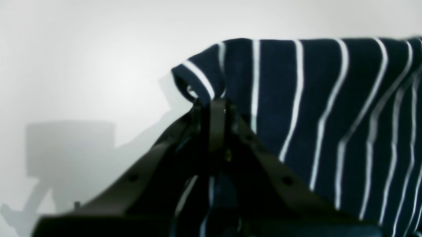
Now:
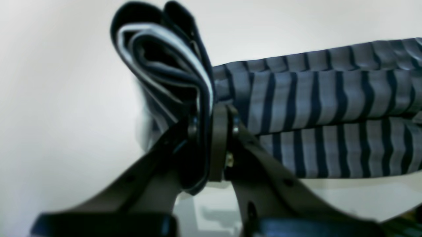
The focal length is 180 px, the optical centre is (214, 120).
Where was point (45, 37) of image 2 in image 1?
out of view
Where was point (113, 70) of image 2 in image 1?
[107, 149]
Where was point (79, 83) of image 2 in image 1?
[31, 165]
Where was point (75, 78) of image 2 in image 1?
[22, 155]
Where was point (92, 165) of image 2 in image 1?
out of view
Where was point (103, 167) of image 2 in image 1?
out of view
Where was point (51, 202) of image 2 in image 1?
out of view
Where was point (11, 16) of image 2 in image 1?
out of view
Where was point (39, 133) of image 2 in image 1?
out of view
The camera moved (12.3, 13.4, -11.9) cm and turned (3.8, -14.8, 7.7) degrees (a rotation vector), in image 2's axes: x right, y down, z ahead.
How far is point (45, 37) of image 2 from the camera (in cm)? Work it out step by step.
Same point in image 1: out of view, so can't triangulate
Depth ~ 31.6 cm
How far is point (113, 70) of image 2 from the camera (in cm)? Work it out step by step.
Same point in image 1: (107, 149)
Lens distortion: small
Corrected for the turn = (107, 149) rotated by (-3.8, 14.8, -7.7) degrees = (166, 168)
Disparity in y = 168 - 70 = 98 px
Pixels from centre = 168 - 120 = 48 px
Depth = (focal length * move down - pixels from centre * move ahead) / disparity = (180 * 13.4 - 48 * (-11.9)) / 98 = (2412 - (-571.2)) / 98 = 2983.2 / 98 = 30.4 cm
